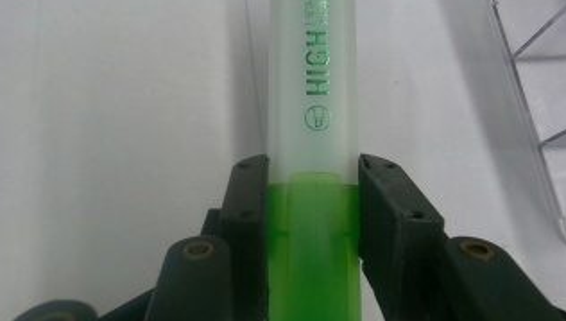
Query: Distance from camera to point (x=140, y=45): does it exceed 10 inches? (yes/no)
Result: No.
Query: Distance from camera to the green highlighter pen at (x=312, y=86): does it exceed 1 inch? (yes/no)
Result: Yes.
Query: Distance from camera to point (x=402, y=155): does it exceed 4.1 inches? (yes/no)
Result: Yes.
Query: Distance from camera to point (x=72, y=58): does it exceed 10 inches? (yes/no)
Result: No.
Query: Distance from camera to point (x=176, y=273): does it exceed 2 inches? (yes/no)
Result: Yes.
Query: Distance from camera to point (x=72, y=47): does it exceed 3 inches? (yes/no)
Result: Yes.
